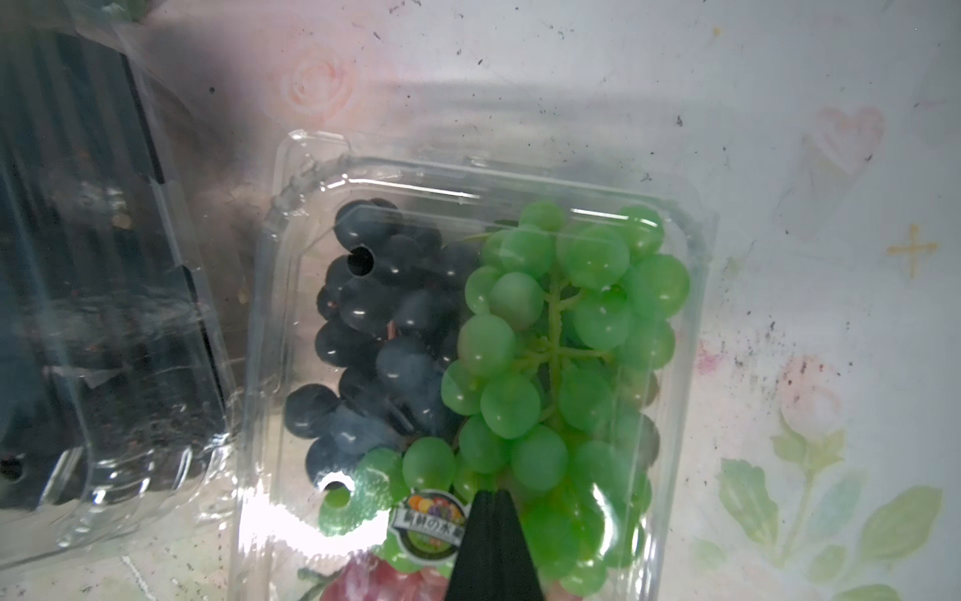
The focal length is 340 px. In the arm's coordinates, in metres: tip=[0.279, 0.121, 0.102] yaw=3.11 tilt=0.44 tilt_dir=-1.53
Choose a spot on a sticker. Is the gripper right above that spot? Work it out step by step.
Sticker: at (428, 520)
Spot straight below the gripper: (488, 481)
Offset right in the picture: about -0.018 m
Offset up in the picture: about -0.007 m
Picture right, in the arm's axes = (cos(yaw), sin(yaw)) = (cos(3.11), sin(3.11)) = (-1.000, 0.032)
Picture up, in the arm's axes = (-sin(yaw), cos(yaw)) = (-0.032, -1.000)
Move = offset right * picture right + offset up * picture up = -0.018 * (-1.000, 0.032) + (-0.007) * (-0.032, -1.000) = (0.018, 0.006) m
Goal = tip + move = (0.279, 0.121) + (0.018, 0.006) = (0.297, 0.127) m
Distance to move = sqrt(0.018^2 + 0.006^2) = 0.019 m
Lined up (within 0.02 m)? 0.019 < 0.02, so yes
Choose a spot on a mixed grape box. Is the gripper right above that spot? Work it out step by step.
Mixed grape box: at (478, 305)
Spot straight below the gripper: (488, 481)
Offset right in the picture: about -0.005 m
Offset up in the picture: about 0.052 m
Picture right, in the arm's axes = (cos(yaw), sin(yaw)) = (cos(3.11), sin(3.11)) = (-1.000, 0.032)
Picture up, in the arm's axes = (-sin(yaw), cos(yaw)) = (-0.032, -1.000)
Move = offset right * picture right + offset up * picture up = -0.005 * (-1.000, 0.032) + 0.052 * (-0.032, -1.000) = (0.003, -0.052) m
Goal = tip + move = (0.279, 0.121) + (0.003, -0.052) = (0.282, 0.069) m
Distance to move = sqrt(0.003^2 + (-0.052)^2) = 0.052 m
Lined up (within 0.02 m)? 0.052 >= 0.02, so no
